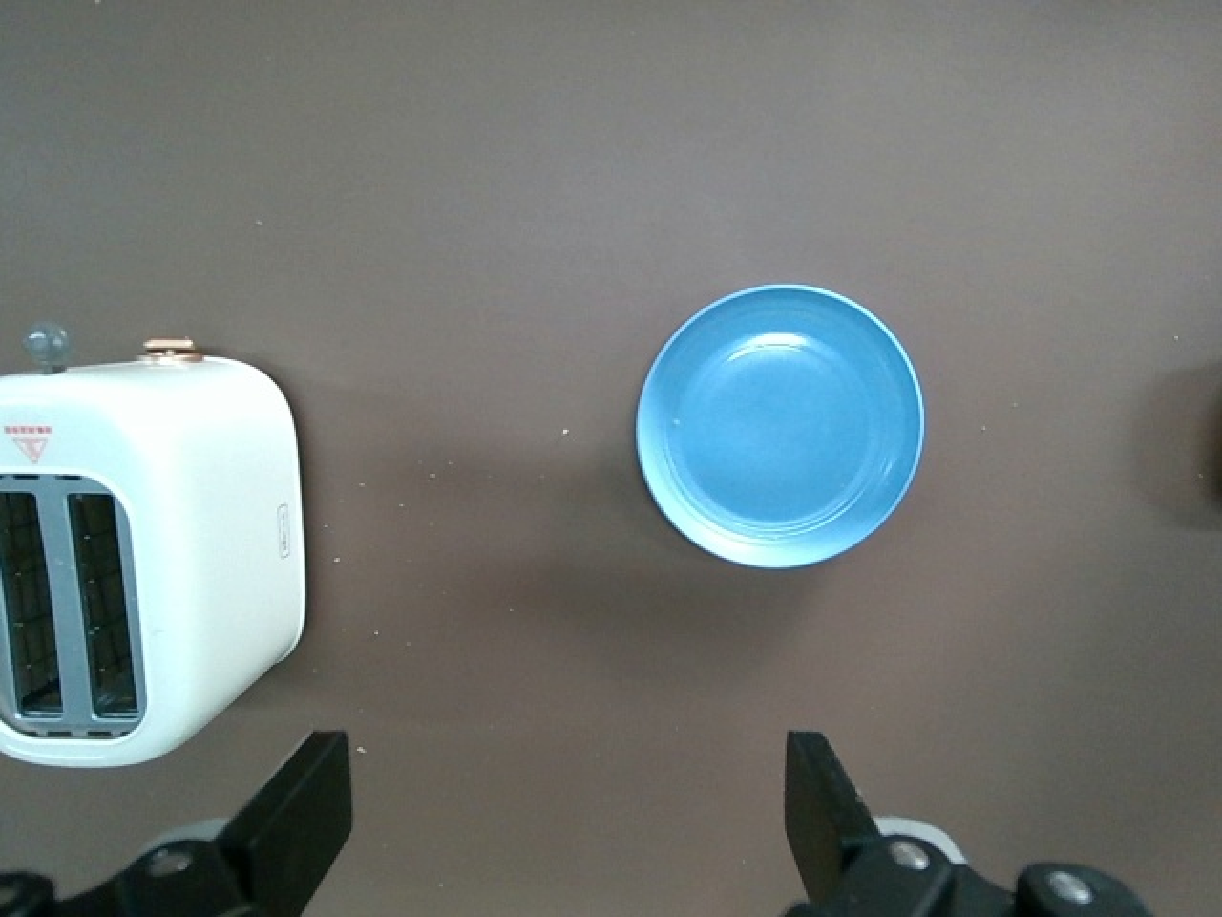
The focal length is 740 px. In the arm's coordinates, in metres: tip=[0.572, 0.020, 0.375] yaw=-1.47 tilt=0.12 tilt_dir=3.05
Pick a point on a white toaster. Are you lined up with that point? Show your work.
White toaster: pixel (155, 558)
Spot straight below the gripper: (616, 441)
Gap right in the picture ≈ -0.240 m
Gap up in the picture ≈ -0.030 m
Picture right, in the arm's axes = (cos(yaw), sin(yaw)) = (cos(-1.47), sin(-1.47)) = (0.101, -0.995)
Picture up, in the arm's axes = (-sin(yaw), cos(yaw)) = (0.995, 0.101)
Move = gap right × picture right + gap up × picture up = -0.240 × (0.101, -0.995) + (-0.030) × (0.995, 0.101) = (-0.054, 0.236) m
Goal = tip + move = (0.572, 0.020) + (-0.054, 0.236) = (0.518, 0.256) m
Length of the move = √((-0.054)² + 0.236²) = 0.242 m
Lined up (within 0.02 m)? 0.242 ≥ 0.02, so no
